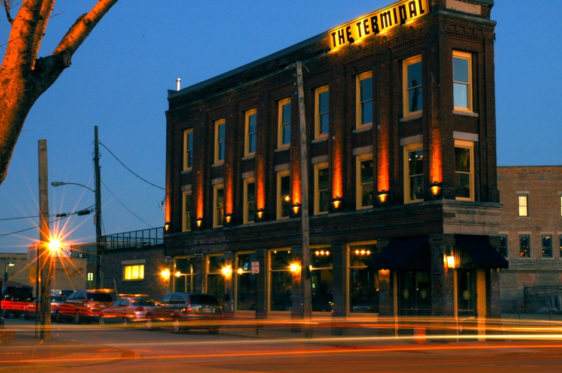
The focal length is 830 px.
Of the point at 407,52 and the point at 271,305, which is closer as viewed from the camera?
the point at 407,52

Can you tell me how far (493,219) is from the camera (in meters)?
34.8

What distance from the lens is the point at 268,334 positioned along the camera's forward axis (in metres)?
34.6

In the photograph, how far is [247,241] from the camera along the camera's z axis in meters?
46.5

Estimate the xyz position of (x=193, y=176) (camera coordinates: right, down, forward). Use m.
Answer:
(-5.56, -0.65, 52.53)

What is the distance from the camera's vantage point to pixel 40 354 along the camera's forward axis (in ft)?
77.5

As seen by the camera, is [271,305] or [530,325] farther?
[271,305]

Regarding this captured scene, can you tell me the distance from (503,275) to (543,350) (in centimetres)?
4008

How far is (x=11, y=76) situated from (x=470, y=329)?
95.1 feet

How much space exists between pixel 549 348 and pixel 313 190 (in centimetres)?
1852

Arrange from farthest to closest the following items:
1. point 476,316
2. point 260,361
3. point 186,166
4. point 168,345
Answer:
point 186,166 → point 476,316 → point 168,345 → point 260,361

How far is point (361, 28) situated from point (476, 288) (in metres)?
13.2

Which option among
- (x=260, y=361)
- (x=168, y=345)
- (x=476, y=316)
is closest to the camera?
(x=260, y=361)

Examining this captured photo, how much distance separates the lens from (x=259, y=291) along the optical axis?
4510 cm

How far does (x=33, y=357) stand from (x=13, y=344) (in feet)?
15.5

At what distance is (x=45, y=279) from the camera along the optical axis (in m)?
30.1

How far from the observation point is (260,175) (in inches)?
1793

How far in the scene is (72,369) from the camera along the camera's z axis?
1985 centimetres

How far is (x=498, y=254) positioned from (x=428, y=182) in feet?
13.4

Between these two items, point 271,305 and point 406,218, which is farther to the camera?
point 271,305

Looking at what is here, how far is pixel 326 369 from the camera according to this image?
60.5 ft

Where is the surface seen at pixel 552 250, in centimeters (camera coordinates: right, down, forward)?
(2119, 499, 6435)

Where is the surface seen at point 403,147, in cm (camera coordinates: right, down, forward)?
(543, -174, 3641)
